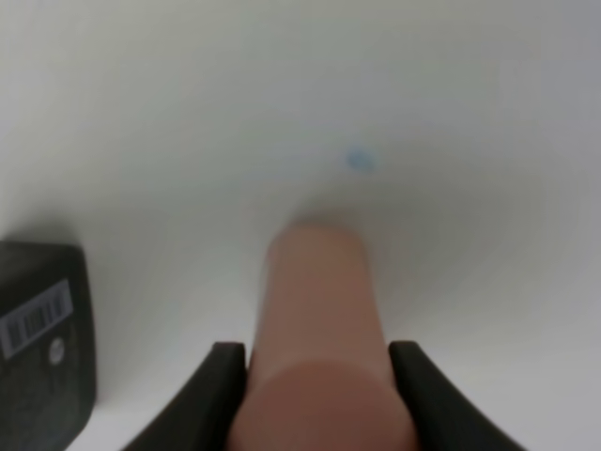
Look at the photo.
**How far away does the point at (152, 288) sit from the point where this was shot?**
The z-distance from the camera to the point at (152, 288) is 184 millimetres.

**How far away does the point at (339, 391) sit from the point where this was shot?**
The z-distance from the camera to the point at (339, 391) is 89 millimetres.

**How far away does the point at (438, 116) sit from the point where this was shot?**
The z-distance from the camera to the point at (438, 116) is 157 millimetres.

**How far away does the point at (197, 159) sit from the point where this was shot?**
The z-distance from the camera to the point at (197, 159) is 171 millimetres.

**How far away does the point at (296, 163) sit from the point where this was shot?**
The z-distance from the camera to the point at (296, 163) is 166 millimetres.

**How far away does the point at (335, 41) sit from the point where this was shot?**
The z-distance from the camera to the point at (335, 41) is 156 millimetres.

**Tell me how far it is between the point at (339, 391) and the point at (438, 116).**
The vector from the point at (339, 391) to the point at (438, 116) has a length of 94 millimetres.

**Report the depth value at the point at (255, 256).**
The estimated depth of the point at (255, 256) from the camera is 176 millimetres.

